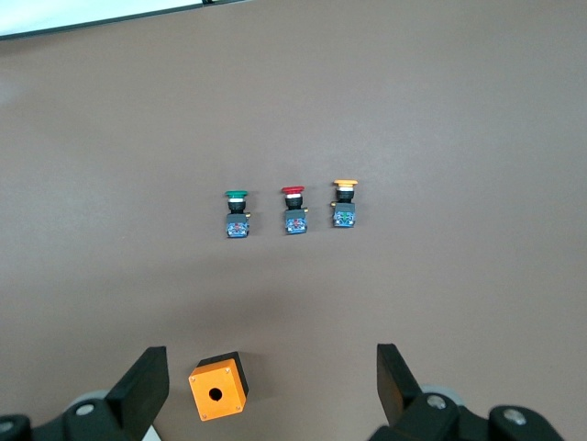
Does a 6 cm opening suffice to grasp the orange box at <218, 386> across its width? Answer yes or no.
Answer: No
